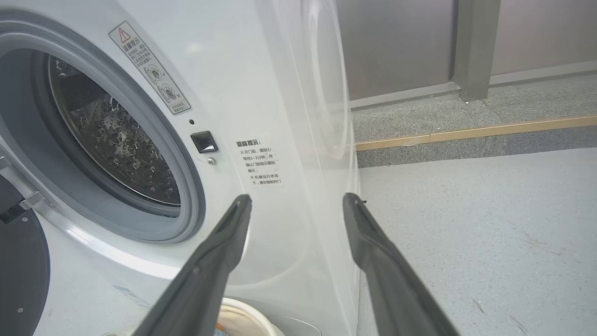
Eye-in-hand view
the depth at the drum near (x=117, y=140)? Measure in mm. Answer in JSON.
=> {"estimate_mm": 524}
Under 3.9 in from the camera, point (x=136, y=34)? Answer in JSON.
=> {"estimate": false}
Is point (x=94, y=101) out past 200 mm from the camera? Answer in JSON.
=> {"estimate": true}
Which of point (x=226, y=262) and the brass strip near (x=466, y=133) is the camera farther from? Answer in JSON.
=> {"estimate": "brass strip near (x=466, y=133)"}
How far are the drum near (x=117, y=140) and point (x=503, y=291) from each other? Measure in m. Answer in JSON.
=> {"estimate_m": 0.904}
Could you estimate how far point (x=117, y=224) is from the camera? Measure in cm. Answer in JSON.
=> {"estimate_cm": 39.1}
